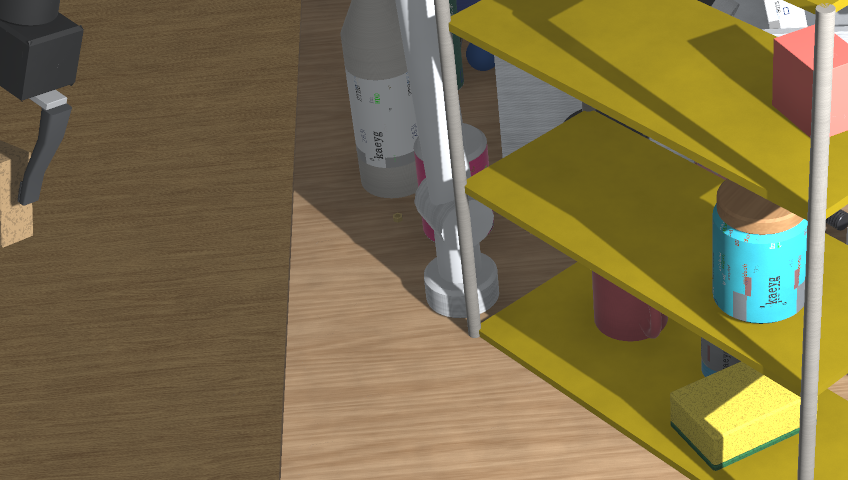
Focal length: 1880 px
how far away is the jar at (757, 256) from the camera in this shot
I need it in metres. Roughly is fine.
=> 1.5
Find the depth of the block at (799, 80). I need it in metres. Roughly is fine.
=> 1.4
So is point (764, 22) further from the camera than 4 meters, would you say? True or false?
=> false
Answer this for the image: the sponge at (734, 414) closer to the camera than point (266, 244)? True or false?
=> true
Distance of point (80, 461) from the lens, in metres? Roughly is fine.
=> 2.9
Distance from camera to point (283, 96): does it exceed 3 meters? True or false?
=> true
What's the extra depth of point (214, 28) beyond point (632, 178), in metres? Roughly is fine.
=> 2.2
